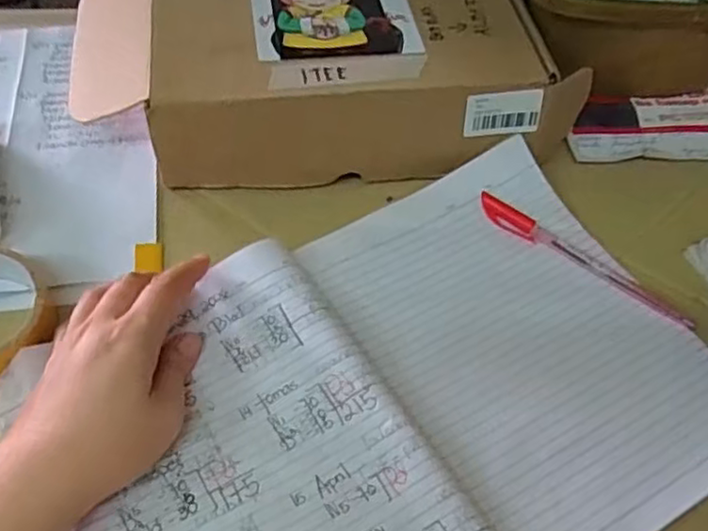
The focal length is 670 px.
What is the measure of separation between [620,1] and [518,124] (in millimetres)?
105

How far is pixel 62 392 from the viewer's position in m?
0.30

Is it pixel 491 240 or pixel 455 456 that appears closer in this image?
pixel 455 456

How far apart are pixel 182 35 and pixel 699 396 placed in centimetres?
39.0

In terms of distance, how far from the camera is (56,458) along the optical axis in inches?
11.03

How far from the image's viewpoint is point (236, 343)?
0.38 meters

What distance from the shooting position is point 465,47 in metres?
0.47

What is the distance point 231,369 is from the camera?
1.210 feet

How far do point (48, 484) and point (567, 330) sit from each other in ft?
0.98

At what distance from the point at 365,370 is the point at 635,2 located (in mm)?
309

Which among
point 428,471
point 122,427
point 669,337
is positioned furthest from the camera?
point 669,337

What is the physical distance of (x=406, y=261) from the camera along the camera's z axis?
17.15 inches

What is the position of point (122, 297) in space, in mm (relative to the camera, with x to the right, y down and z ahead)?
(-123, 18, 349)

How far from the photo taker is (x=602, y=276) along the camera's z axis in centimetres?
43.4

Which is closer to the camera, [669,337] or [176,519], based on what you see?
[176,519]

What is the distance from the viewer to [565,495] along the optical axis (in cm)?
34.8

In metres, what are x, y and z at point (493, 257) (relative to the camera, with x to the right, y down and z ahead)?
(0.090, -0.004, 0.442)

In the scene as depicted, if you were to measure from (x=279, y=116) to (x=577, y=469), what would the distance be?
10.80 inches

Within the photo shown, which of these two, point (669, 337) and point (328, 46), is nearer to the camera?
point (669, 337)

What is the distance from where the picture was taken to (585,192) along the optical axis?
0.49 meters

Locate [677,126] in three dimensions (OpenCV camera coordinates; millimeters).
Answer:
(243, -103, 529)

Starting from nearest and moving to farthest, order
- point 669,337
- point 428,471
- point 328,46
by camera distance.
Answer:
point 428,471 < point 669,337 < point 328,46

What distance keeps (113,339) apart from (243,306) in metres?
0.09
